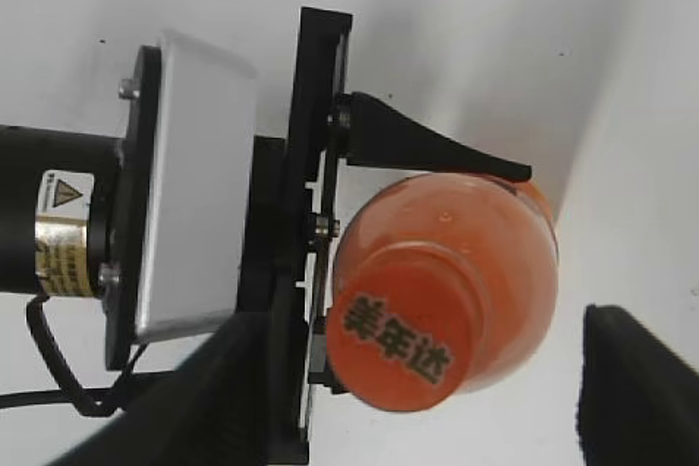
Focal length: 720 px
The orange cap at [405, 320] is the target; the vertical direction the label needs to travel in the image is down.
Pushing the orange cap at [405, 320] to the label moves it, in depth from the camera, farther
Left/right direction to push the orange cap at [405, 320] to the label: left.
